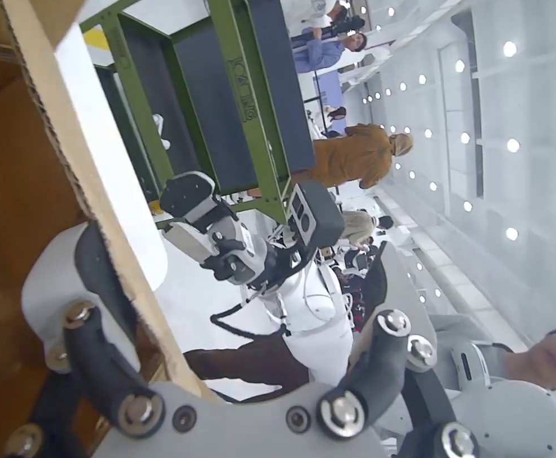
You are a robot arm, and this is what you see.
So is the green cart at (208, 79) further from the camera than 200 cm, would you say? no
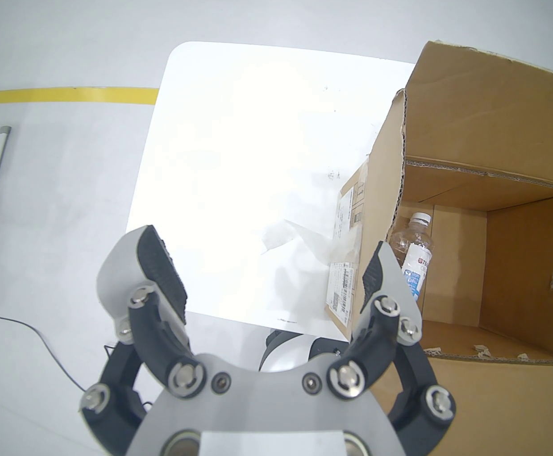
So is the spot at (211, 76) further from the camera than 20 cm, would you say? yes
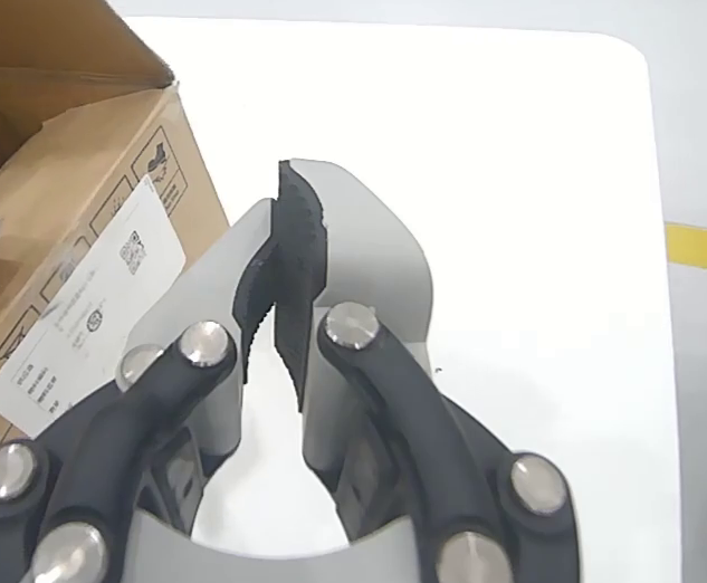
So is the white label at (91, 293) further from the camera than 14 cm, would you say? yes
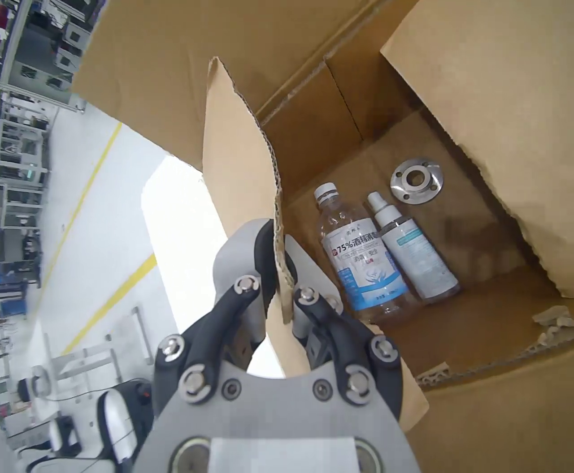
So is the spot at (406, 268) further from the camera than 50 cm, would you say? no
